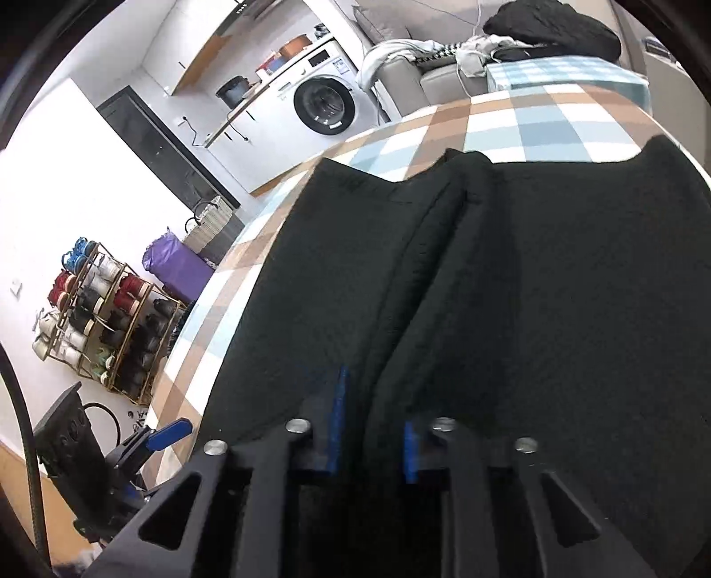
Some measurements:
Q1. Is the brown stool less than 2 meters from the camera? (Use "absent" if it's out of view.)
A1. absent

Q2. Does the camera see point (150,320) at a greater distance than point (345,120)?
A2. nope

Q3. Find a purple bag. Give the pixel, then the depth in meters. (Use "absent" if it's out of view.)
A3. (178,271), 1.36 meters

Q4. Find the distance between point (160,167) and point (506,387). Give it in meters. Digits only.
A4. 3.57

